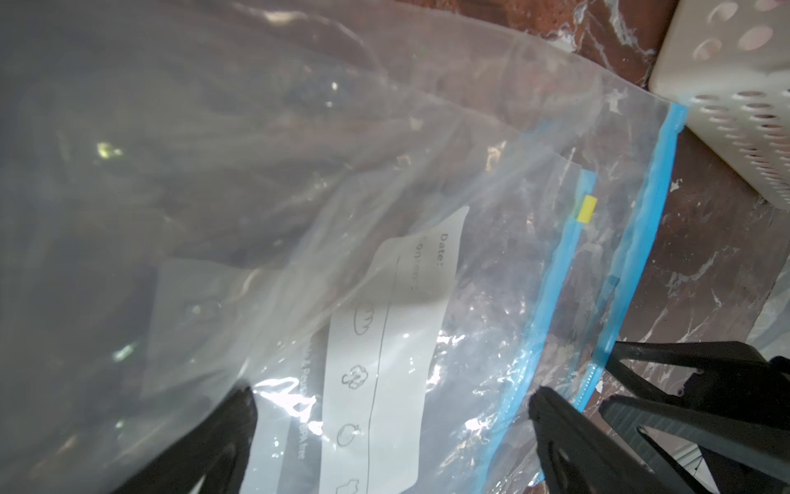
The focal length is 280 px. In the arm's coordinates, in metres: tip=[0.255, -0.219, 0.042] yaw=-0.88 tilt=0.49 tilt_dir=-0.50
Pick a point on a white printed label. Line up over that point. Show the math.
White printed label: at (385, 328)
Spot straight below the gripper: (366, 355)
Error right in the image ≈ 0.009 m
Error up in the image ≈ 0.011 m
Image right, in the arm's axes = (cos(yaw), sin(yaw)) = (cos(-0.88), sin(-0.88)) = (0.637, -0.771)
Image up, in the arm's axes = (-sin(yaw), cos(yaw)) = (0.771, 0.637)
Move = error right × image right + error up × image up = 0.009 × (0.637, -0.771) + 0.011 × (0.771, 0.637) = (0.014, 0.000) m
New position = tip + move = (0.255, -0.219) + (0.014, 0.000) = (0.269, -0.219) m
Length of the move = √(0.014² + 0.000²) = 0.014 m
Lined up before moving (within 0.02 m)? 0.014 < 0.02, so yes
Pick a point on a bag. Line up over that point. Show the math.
Bag: at (303, 189)
Spot straight below the gripper: (366, 355)
Error right in the image ≈ -0.019 m
Error up in the image ≈ 0.066 m
Image right, in the arm's axes = (cos(yaw), sin(yaw)) = (cos(-0.88), sin(-0.88)) = (0.637, -0.771)
Image up, in the arm's axes = (-sin(yaw), cos(yaw)) = (0.771, 0.637)
Move = error right × image right + error up × image up = -0.019 × (0.637, -0.771) + 0.066 × (0.771, 0.637) = (0.039, 0.057) m
New position = tip + move = (0.255, -0.219) + (0.039, 0.057) = (0.294, -0.162) m
Length of the move = √(0.039² + 0.057²) = 0.069 m
Lined up before moving (within 0.02 m)? 0.069 ≥ 0.02, so no
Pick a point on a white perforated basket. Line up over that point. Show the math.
White perforated basket: at (722, 66)
Spot straight below the gripper: (366, 355)
Error right in the image ≈ 0.165 m
Error up in the image ≈ 0.113 m
Image right, in the arm's axes = (cos(yaw), sin(yaw)) = (cos(-0.88), sin(-0.88)) = (0.637, -0.771)
Image up, in the arm's axes = (-sin(yaw), cos(yaw)) = (0.771, 0.637)
Move = error right × image right + error up × image up = 0.165 × (0.637, -0.771) + 0.113 × (0.771, 0.637) = (0.192, -0.055) m
New position = tip + move = (0.255, -0.219) + (0.192, -0.055) = (0.447, -0.274) m
Length of the move = √(0.192² + (-0.055)²) = 0.200 m
Lined up before moving (within 0.02 m)? 0.200 ≥ 0.02, so no
